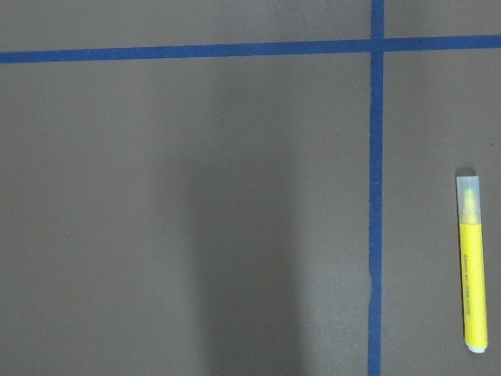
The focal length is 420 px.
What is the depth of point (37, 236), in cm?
37.9
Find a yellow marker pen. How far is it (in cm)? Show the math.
Position in the image: (467, 185)
Edge pixels: (467, 177), (476, 352)
Size in pixels = sqrt((476 - 467)^2 + (352 - 177)^2) = 175 px
Actual size: about 13.6 cm
Distance = focal length * actual size / size in pixels = 420 * 13.6 / 175 = 32.6 cm
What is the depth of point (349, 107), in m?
0.338
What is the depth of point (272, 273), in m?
0.351
